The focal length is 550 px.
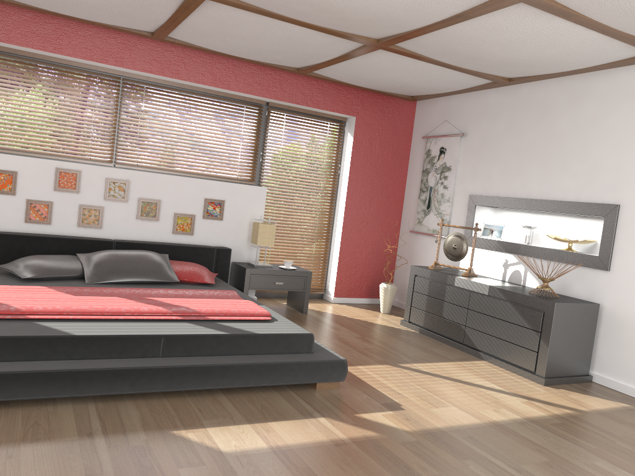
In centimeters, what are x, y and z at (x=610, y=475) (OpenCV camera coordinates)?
(139, 113, 261)

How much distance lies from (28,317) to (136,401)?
75cm

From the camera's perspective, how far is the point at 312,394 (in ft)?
10.5

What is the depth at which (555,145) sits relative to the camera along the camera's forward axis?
4.71 m

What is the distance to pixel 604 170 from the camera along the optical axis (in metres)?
4.30

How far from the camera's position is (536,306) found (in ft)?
13.4

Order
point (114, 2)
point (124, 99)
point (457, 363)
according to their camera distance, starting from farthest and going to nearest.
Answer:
1. point (124, 99)
2. point (457, 363)
3. point (114, 2)

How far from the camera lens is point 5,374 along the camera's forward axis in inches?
98.3

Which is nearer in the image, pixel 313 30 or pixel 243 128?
pixel 313 30

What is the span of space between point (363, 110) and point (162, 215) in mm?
2515

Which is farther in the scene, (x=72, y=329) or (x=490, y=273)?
(x=490, y=273)

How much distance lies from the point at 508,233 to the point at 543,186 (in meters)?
0.75

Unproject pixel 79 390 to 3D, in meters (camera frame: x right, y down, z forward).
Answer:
(-1.15, 0.73, 2.65)

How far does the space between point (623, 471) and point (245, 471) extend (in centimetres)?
184

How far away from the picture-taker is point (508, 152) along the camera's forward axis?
5.17 meters

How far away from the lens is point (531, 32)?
349cm

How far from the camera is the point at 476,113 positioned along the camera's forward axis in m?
5.58

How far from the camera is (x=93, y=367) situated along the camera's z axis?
8.83 ft

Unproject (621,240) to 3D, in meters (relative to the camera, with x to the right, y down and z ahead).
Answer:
(2.28, 0.02, 4.13)

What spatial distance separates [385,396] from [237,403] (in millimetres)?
927

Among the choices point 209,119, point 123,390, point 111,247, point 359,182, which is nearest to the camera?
point 123,390

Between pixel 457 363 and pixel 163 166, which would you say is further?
pixel 163 166

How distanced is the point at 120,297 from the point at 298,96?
10.1 ft
